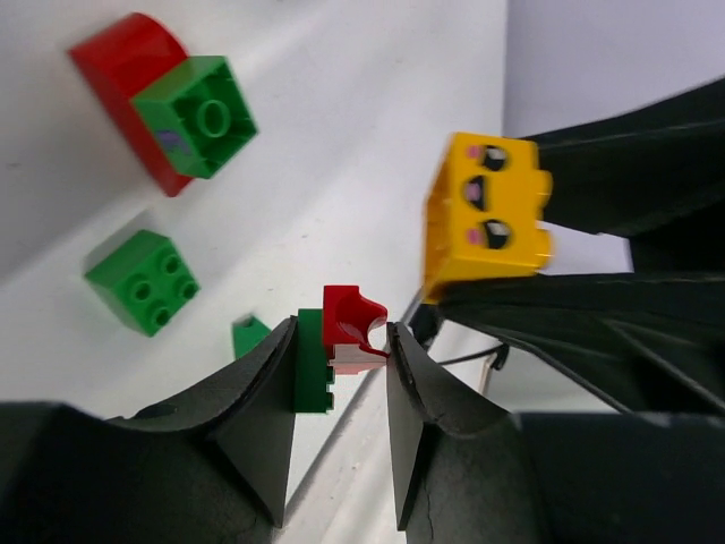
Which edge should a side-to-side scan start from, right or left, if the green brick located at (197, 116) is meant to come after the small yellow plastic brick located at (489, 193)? right
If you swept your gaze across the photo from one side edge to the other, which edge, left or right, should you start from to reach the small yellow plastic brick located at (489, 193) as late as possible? left
